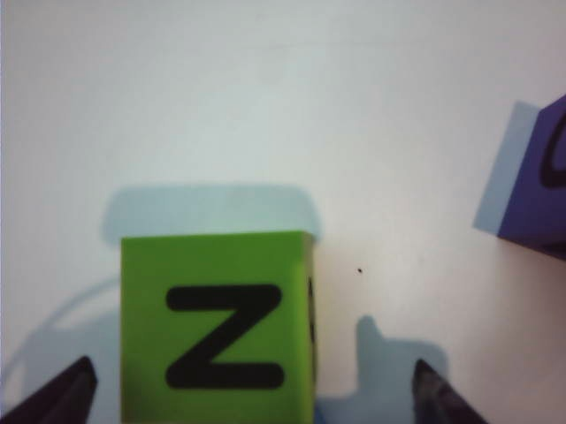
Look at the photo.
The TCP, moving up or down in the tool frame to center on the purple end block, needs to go 0.6 in up.
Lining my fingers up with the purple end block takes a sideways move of 3.3 in to the right.
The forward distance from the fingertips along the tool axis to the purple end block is 1.8 in.
